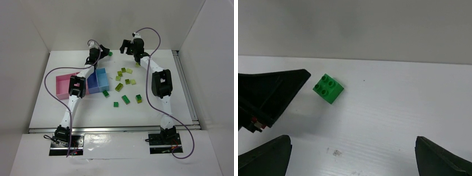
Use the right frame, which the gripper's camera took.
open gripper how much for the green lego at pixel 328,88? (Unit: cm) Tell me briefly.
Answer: The green lego at pixel 328,88 measures 3.7 centimeters across.
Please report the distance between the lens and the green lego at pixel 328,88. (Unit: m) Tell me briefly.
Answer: Measured from the camera, the green lego at pixel 328,88 is 0.323 meters away.
